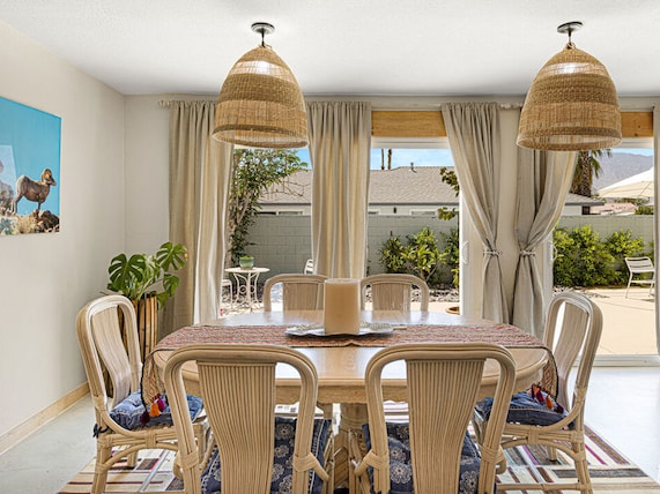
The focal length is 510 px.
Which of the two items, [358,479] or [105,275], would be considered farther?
[105,275]

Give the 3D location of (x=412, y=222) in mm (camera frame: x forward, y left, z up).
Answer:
(4679, -764, 231)

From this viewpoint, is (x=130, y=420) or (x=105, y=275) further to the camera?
(x=105, y=275)

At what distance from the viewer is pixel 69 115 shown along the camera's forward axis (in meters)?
3.65

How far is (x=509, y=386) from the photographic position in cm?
144

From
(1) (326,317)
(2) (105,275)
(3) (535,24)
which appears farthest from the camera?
(2) (105,275)

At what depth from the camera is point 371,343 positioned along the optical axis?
2.13m

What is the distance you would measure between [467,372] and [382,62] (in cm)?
273

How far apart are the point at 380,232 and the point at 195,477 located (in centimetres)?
331

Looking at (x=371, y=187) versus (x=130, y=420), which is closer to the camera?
(x=130, y=420)

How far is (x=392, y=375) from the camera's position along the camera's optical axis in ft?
5.74

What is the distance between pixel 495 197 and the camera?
4.34 m

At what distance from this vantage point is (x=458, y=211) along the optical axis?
182 inches

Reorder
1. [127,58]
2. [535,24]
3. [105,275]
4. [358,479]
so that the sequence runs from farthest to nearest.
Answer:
[105,275] > [127,58] > [535,24] > [358,479]

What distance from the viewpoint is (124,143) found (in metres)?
4.46

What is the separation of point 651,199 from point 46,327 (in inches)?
196

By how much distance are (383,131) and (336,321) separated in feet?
8.60

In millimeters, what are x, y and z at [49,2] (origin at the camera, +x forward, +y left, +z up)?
(2660, 1452, 1265)

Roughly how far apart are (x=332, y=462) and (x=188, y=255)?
2.81 meters

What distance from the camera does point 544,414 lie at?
84.1 inches

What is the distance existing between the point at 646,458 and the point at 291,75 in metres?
2.75

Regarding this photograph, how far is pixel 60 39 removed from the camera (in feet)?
10.4

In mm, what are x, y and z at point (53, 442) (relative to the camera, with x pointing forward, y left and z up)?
(3015, 1619, -1149)
